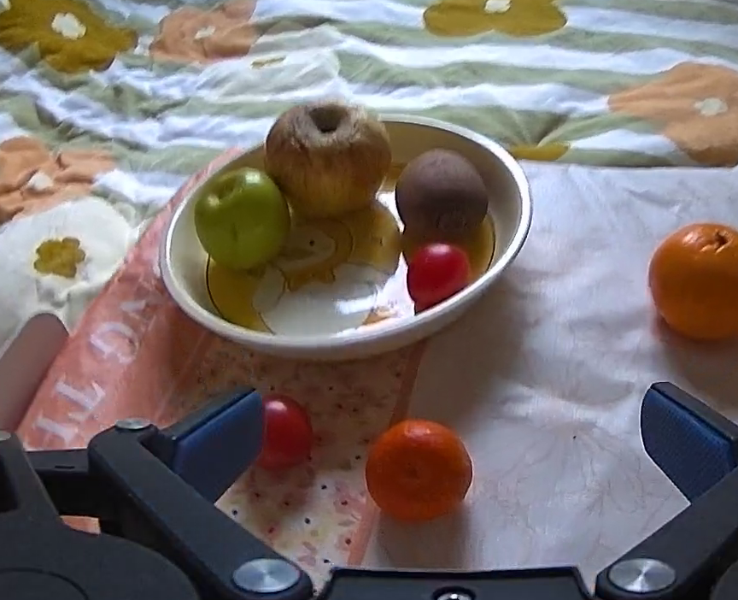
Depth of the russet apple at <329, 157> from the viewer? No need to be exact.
33cm.
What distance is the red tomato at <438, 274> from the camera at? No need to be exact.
It's 30cm away.
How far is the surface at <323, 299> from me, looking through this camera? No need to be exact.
Around 33cm.
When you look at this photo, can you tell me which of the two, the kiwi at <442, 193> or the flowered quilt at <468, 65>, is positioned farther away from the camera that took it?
My answer is the flowered quilt.
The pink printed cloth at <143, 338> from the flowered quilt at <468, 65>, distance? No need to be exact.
76cm
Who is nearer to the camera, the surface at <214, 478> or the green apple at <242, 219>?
The surface at <214, 478>, it seems.
